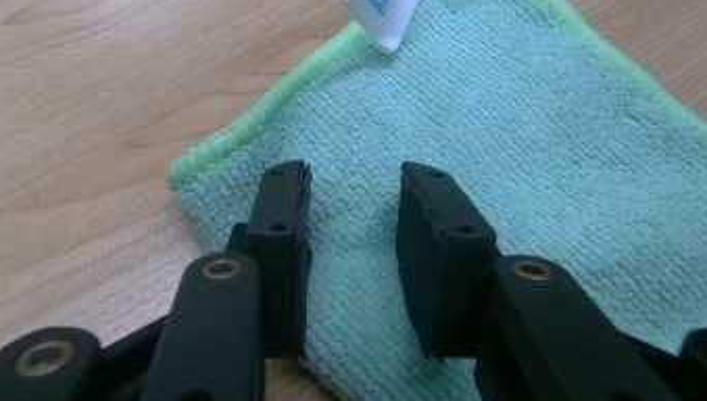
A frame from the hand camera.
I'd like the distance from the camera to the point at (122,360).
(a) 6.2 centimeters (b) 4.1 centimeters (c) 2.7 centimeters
a
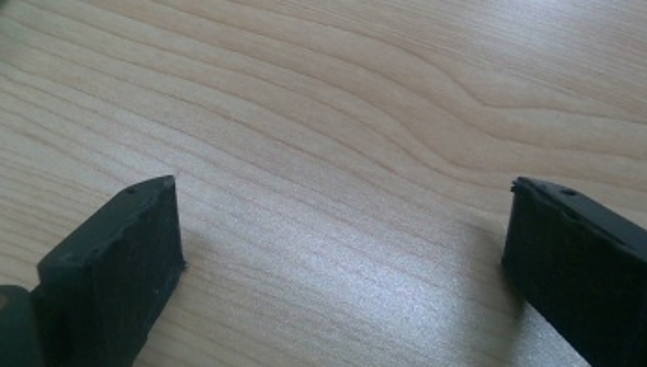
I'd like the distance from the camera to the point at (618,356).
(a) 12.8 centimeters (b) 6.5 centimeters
b
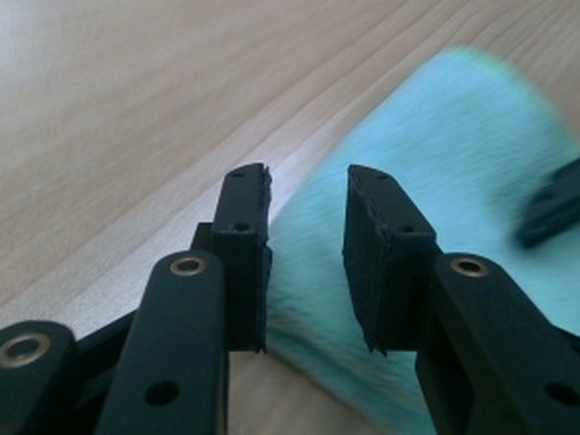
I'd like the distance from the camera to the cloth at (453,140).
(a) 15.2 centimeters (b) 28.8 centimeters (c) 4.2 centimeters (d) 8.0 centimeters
a
